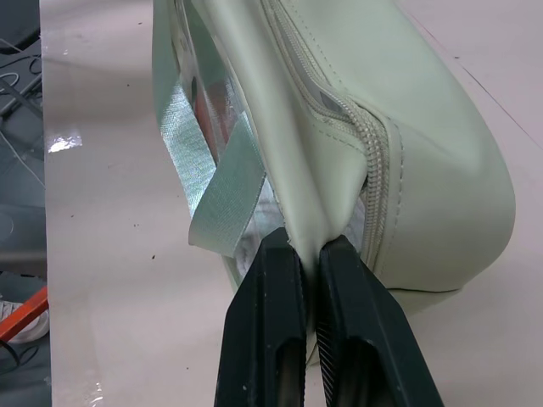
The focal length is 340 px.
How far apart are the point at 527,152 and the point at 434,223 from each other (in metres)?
0.239

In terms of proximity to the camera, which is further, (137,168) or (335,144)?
(137,168)

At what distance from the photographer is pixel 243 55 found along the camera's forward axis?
3.59 inches

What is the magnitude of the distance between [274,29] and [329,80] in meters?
0.024

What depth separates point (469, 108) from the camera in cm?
12.5

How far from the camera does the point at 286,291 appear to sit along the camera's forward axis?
0.065 metres

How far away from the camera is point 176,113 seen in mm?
189

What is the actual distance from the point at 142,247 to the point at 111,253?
0.070ft

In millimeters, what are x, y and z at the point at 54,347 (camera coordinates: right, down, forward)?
(-128, 87, 202)

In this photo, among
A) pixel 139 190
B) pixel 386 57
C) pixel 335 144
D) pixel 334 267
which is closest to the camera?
pixel 334 267

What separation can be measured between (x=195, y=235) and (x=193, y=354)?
0.096 m

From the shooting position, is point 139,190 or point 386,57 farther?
point 139,190

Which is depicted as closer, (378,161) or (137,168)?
(378,161)

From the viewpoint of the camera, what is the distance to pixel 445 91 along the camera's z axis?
120mm

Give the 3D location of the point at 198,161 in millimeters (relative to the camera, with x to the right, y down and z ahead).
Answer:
(-37, -22, 181)

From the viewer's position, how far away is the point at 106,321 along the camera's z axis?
208mm

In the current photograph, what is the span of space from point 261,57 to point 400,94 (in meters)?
0.051

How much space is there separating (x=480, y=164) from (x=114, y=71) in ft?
1.057

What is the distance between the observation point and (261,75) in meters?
0.088

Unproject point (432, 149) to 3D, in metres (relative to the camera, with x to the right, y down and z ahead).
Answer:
(0.047, -0.015, 0.095)

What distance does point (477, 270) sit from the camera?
0.375 ft

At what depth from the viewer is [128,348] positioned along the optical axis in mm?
201

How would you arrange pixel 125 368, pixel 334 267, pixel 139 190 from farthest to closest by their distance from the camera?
pixel 139 190
pixel 125 368
pixel 334 267
